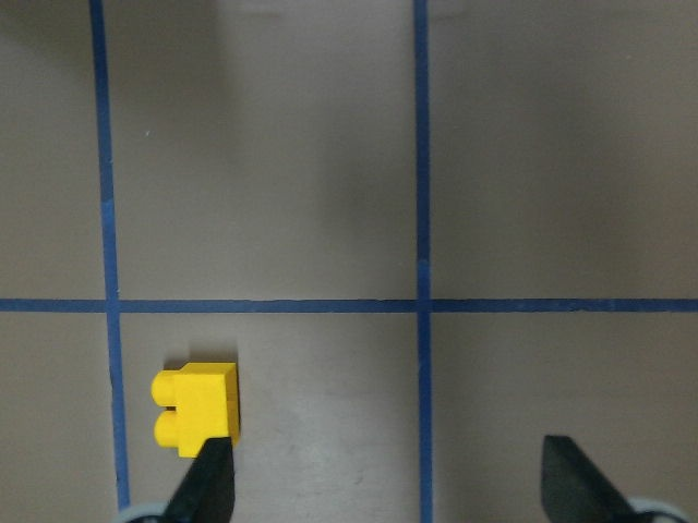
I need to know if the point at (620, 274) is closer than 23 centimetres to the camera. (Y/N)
N

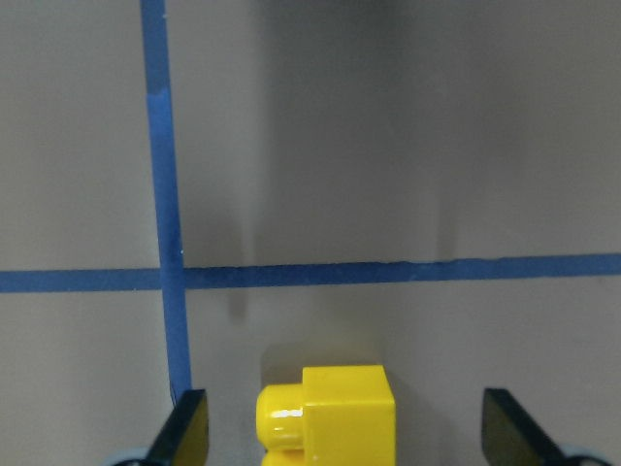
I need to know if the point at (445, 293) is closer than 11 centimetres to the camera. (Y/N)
N

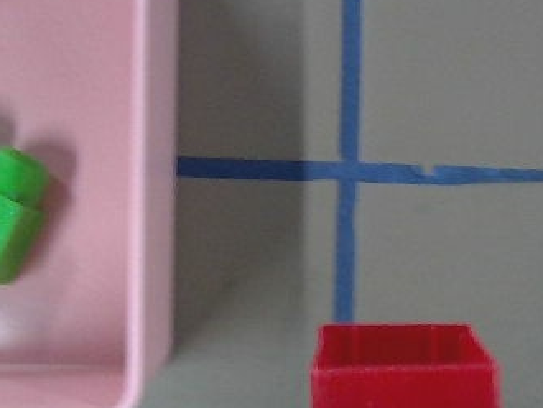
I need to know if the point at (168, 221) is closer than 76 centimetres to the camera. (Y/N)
Y

